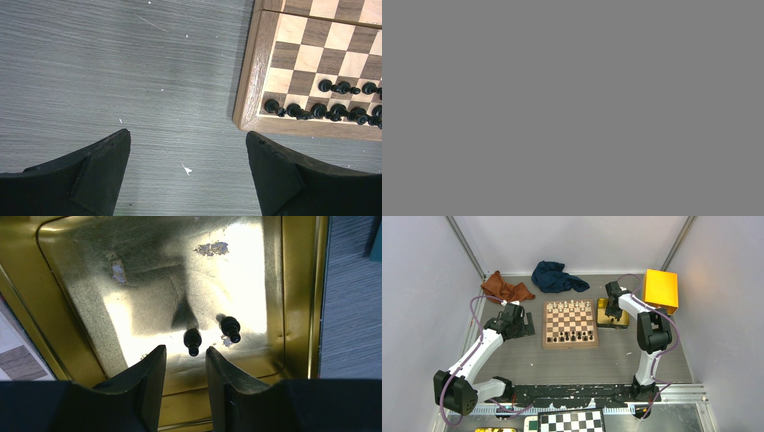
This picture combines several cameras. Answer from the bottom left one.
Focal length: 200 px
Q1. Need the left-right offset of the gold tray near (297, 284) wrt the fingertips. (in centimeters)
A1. Around 7.8 cm right.

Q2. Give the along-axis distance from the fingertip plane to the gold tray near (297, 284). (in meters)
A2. Approx. 0.026 m.

